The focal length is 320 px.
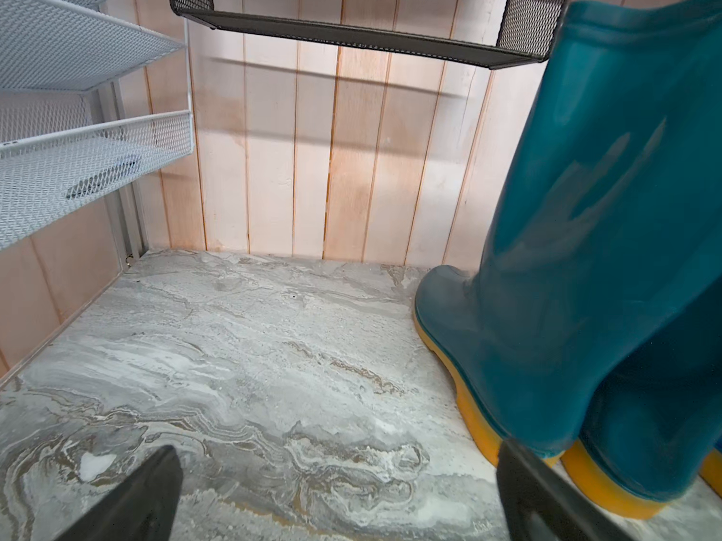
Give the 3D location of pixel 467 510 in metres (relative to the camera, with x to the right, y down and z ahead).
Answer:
(0.067, 0.143, 0.209)

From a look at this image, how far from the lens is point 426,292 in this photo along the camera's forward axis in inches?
14.47

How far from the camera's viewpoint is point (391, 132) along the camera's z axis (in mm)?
441

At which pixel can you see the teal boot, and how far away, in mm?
[608, 227], 170 mm

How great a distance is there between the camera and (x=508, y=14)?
1.158ft

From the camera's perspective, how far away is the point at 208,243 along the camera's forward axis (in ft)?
1.555

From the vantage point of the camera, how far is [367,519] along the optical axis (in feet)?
0.639

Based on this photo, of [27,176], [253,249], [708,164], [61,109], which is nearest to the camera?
[708,164]

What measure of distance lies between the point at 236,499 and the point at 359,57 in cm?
43.9

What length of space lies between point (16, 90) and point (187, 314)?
0.786 feet

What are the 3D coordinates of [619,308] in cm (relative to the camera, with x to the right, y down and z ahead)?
(12.5, 1.8, 16.5)

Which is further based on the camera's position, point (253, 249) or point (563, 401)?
point (253, 249)

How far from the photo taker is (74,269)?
327 millimetres

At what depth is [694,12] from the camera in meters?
0.161

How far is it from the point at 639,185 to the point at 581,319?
0.222 feet

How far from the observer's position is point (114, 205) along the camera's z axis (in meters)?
0.388

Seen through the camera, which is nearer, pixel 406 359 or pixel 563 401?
pixel 563 401

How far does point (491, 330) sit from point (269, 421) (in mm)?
181
